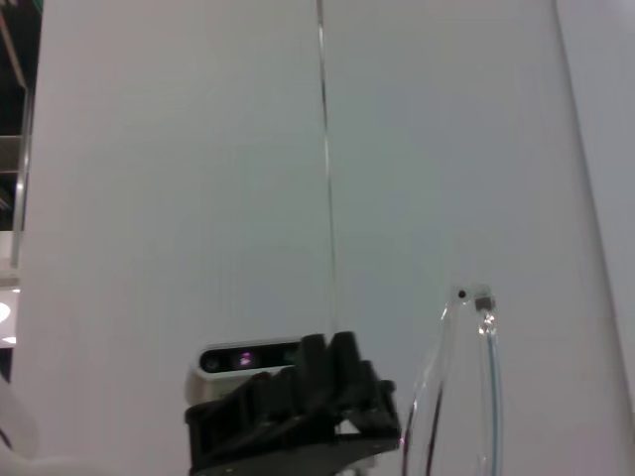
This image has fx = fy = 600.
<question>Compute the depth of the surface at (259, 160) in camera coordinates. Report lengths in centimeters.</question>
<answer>82.3</answer>
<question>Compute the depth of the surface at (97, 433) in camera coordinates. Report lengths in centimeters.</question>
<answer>71.2</answer>
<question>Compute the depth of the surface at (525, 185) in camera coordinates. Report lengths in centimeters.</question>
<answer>82.9</answer>
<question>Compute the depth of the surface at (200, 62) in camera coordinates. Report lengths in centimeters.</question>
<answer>85.9</answer>
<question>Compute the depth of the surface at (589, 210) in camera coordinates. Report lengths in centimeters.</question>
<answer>82.2</answer>
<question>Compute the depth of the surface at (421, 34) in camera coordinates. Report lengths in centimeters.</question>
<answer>88.6</answer>
